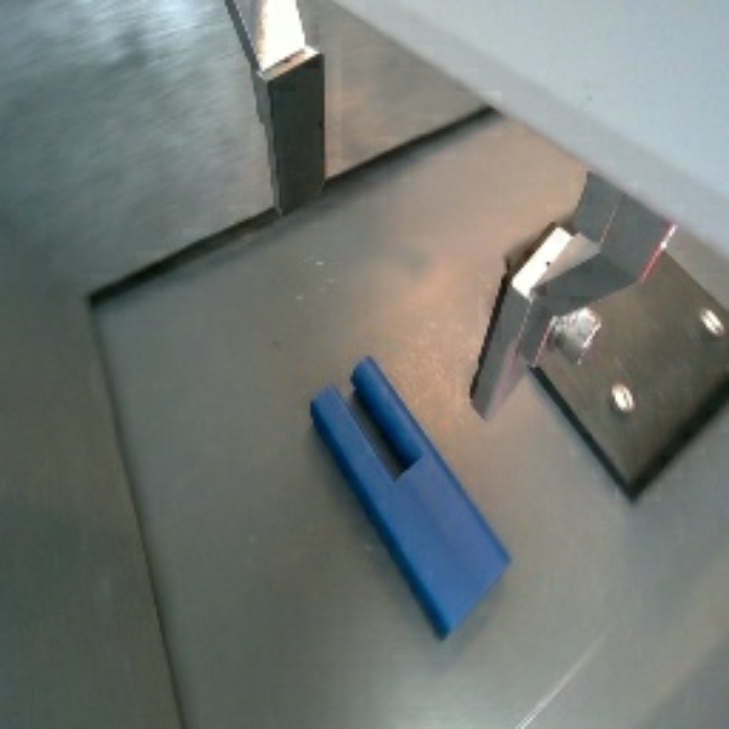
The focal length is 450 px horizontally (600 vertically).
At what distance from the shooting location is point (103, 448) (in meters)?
0.20

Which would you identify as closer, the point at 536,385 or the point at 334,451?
the point at 334,451

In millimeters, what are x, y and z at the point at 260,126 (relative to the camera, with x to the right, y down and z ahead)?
(-61, -115, 283)

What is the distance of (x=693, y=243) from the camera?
0.968 ft

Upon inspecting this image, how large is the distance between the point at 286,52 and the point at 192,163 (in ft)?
0.50

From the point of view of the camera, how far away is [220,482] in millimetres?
215

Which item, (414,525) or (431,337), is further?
(431,337)

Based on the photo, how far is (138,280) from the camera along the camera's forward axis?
0.27 m

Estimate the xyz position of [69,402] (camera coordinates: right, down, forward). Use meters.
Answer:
(-0.133, 0.012, 0.205)

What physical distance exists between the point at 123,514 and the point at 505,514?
0.17 meters

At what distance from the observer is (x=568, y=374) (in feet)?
0.78

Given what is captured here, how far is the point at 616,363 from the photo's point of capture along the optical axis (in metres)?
0.24

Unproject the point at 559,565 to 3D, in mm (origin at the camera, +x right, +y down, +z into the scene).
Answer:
(92, 67, 199)

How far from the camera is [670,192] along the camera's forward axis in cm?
6.1

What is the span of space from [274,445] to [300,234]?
0.12 meters

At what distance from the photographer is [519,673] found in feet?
0.59

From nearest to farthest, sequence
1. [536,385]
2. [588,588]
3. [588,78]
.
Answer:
[588,78]
[588,588]
[536,385]

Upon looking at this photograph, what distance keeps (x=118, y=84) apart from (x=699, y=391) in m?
0.34

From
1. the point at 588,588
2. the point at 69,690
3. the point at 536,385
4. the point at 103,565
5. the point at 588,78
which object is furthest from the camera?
the point at 536,385

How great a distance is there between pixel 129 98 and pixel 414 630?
26.1 cm

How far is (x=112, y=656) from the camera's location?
158mm

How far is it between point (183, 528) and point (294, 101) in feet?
0.48

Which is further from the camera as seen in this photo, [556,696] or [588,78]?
[556,696]
